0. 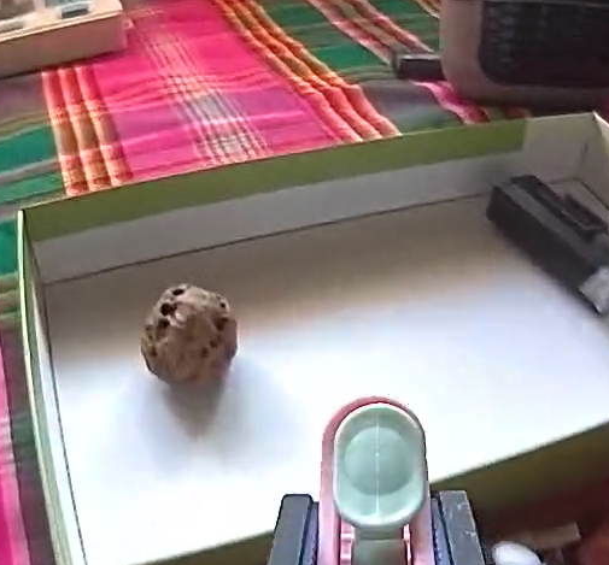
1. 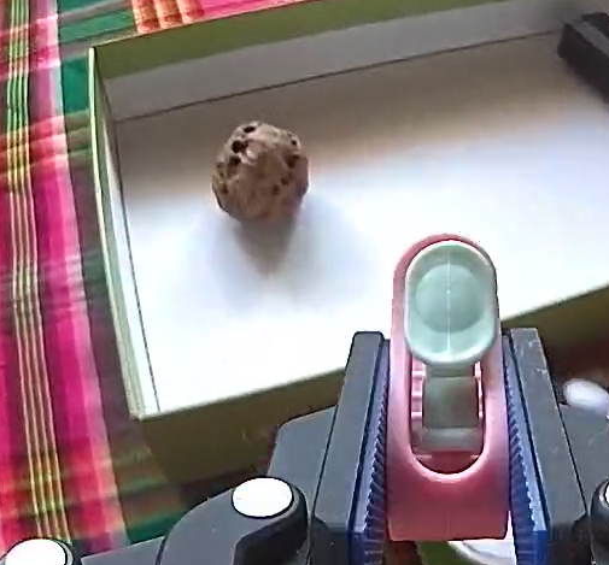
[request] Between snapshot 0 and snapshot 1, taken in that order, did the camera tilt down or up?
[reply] down
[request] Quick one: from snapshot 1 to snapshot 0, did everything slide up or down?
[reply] down
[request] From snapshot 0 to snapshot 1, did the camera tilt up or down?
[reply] down
